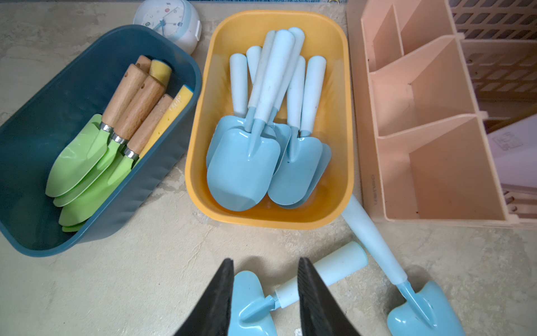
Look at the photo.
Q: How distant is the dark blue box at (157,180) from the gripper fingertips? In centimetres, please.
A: roughly 20.6cm
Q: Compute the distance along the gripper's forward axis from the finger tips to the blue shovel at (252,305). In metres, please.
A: 0.052m along the approach axis.
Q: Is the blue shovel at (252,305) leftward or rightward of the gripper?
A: That's left.
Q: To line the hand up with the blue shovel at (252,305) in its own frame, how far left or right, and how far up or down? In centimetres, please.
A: The gripper should go 1.4cm to the left and 11.8cm down.
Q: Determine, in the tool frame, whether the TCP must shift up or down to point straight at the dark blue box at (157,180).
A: It's down in the gripper's frame.
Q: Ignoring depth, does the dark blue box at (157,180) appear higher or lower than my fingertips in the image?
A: The dark blue box at (157,180) is higher in the image.
